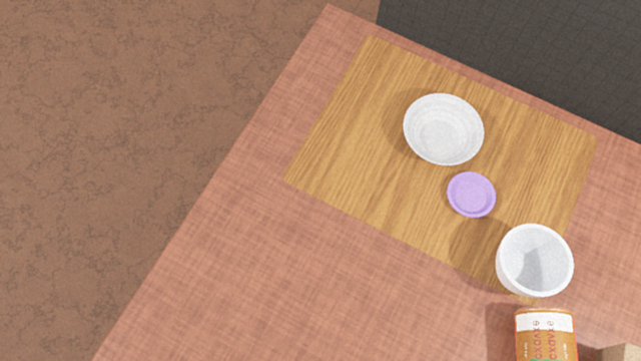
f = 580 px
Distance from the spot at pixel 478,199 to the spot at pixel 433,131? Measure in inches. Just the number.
4.5
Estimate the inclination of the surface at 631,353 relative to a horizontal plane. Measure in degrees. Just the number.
0
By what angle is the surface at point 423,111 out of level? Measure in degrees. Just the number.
43
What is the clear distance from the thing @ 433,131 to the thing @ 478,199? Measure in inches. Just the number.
0.7
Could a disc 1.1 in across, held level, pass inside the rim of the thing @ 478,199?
yes
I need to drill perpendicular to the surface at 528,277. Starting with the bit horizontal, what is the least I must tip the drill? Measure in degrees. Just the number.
90
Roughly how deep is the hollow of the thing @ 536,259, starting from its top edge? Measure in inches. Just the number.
2.4
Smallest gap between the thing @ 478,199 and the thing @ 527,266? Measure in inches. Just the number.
1.9
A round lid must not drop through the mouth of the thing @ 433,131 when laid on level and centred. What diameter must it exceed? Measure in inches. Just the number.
4.2
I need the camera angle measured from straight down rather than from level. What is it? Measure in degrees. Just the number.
23
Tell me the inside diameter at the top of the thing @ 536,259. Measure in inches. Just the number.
3.1
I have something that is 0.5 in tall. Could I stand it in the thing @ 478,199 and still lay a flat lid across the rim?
no
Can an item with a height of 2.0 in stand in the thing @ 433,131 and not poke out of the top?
no
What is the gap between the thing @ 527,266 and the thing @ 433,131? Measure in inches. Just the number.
4.5
